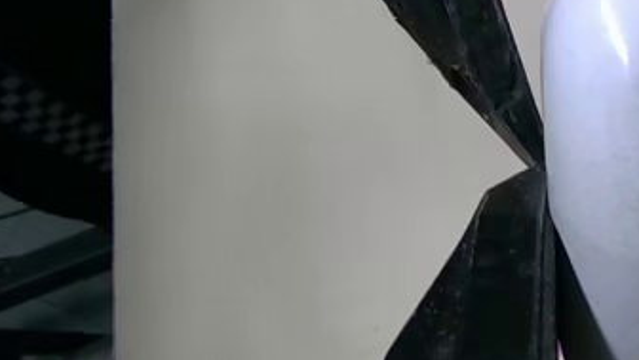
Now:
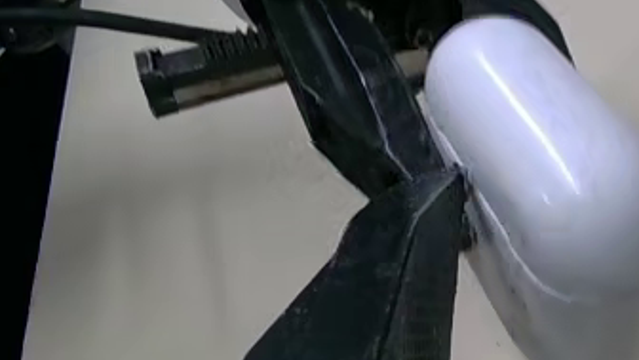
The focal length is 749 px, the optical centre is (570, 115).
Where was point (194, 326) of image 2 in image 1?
[273, 93]
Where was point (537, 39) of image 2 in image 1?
moved
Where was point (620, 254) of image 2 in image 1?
moved
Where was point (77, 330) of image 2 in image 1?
[161, 91]
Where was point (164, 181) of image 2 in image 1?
out of view
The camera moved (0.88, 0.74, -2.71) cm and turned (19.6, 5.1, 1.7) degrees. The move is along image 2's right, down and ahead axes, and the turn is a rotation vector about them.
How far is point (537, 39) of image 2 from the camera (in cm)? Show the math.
Same point in image 1: it moved, so can't triangulate
Depth: about 11.8 cm
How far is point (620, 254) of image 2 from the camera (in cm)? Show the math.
Same point in image 1: it moved, so can't triangulate
Depth: about 8.4 cm
